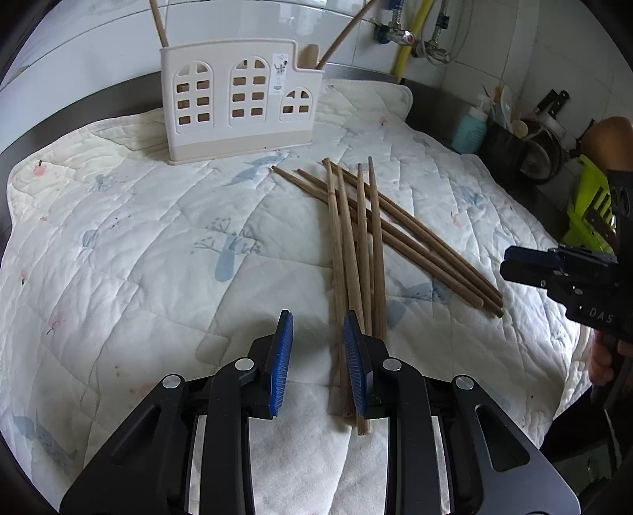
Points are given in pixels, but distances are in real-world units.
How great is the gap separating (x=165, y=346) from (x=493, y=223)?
0.348 metres

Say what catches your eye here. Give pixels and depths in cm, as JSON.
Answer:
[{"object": "smooth cream plastic holder", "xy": [237, 103], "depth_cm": 21.7}, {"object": "soft quilted cloth mat", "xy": [138, 245], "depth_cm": 15.0}]

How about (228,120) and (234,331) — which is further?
(228,120)

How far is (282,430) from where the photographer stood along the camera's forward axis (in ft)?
0.309

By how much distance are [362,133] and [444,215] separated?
0.725 feet

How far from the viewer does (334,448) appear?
0.091m

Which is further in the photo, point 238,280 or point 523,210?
point 523,210

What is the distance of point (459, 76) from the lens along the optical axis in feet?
1.420

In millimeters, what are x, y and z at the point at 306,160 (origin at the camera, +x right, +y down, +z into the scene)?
(-14, -112, 271)

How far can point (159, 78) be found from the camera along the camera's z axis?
8.16 inches

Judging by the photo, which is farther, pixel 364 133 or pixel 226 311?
pixel 364 133

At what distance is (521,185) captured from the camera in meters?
0.430

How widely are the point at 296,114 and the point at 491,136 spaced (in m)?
0.443

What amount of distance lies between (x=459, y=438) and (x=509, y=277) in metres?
0.154

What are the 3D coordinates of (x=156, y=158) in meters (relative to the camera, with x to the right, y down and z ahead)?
(-0.206, -0.125, 0.242)

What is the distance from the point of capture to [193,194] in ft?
0.655

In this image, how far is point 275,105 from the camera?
240mm

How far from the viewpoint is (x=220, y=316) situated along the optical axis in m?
0.129
